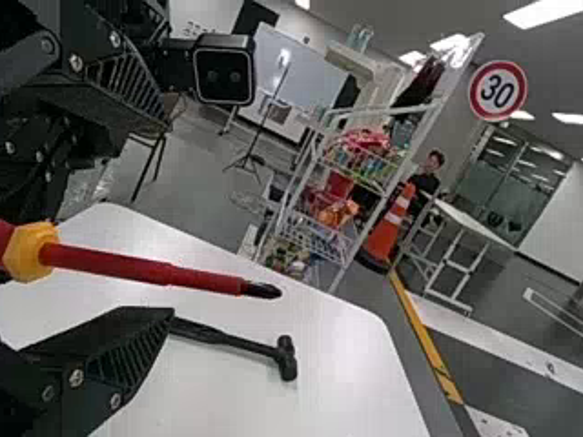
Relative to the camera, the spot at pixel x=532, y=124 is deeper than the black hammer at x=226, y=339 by 222.5 in.
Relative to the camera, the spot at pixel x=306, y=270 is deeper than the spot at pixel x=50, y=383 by 54.0 in.
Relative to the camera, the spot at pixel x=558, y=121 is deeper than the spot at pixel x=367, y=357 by 200.1 in.
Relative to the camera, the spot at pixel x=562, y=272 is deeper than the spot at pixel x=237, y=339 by 240.8 in.
